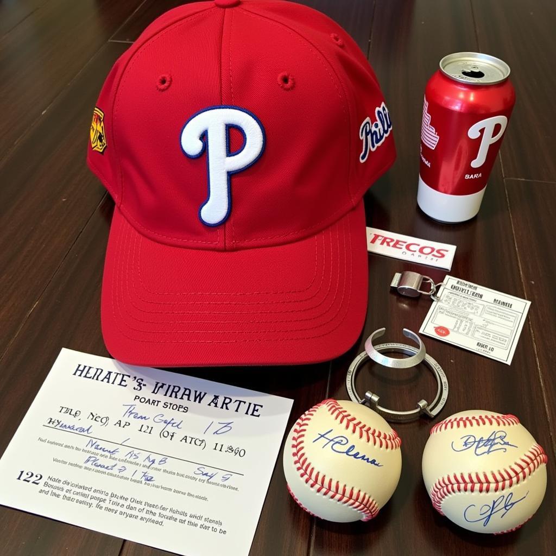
Between the autographed baseball at (485,471) and the aluminum drink can, the lens is nearest to the autographed baseball.
The estimated width of the aluminum drink can is 5.6 centimeters.
Of the two objects, the cap brim and the small printed card at (477,319), the larger is the cap brim.
